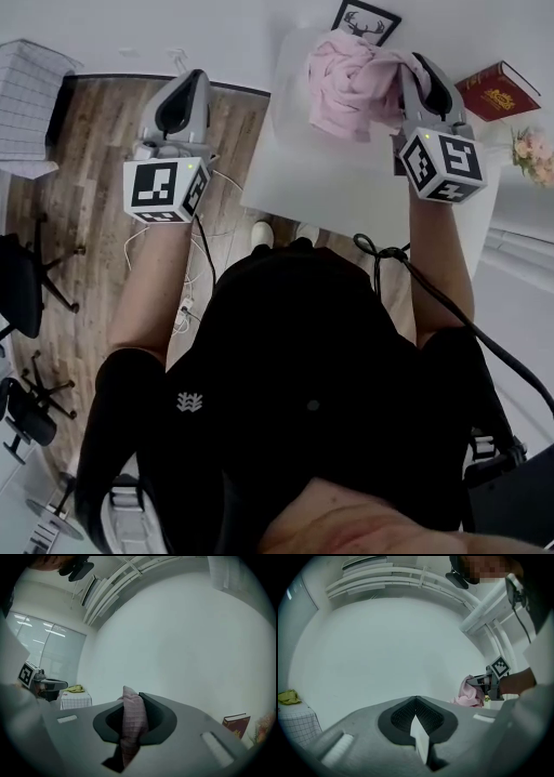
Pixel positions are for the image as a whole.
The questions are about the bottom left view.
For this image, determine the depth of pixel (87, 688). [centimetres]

I'd estimate 129.8 centimetres.

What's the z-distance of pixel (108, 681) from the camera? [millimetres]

It's roughly 737 millimetres from the lens.

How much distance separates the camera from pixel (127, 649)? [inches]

Around 24.6 inches.

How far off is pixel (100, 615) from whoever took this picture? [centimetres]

132.5 centimetres from the camera.

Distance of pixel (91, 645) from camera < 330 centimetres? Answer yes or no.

Yes.

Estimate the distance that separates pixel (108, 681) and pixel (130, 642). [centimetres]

Somewhere around 52.5 centimetres.

